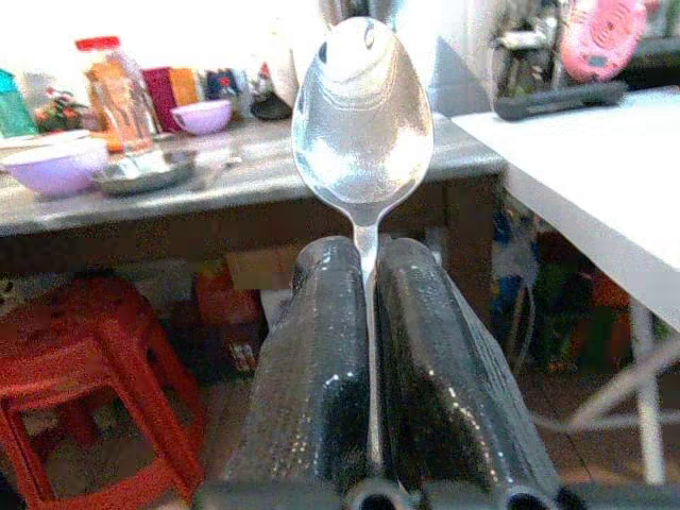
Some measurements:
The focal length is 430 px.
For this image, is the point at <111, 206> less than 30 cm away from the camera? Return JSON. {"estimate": false}
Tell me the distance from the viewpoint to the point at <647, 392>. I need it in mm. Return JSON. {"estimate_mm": 647}
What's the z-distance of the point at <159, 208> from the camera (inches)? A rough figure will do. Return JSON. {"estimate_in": 22}
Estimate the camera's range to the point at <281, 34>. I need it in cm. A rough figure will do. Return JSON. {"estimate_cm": 109}
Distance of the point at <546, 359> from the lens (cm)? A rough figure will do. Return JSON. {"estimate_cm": 105}
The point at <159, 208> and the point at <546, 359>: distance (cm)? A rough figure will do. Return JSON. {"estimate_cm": 95}
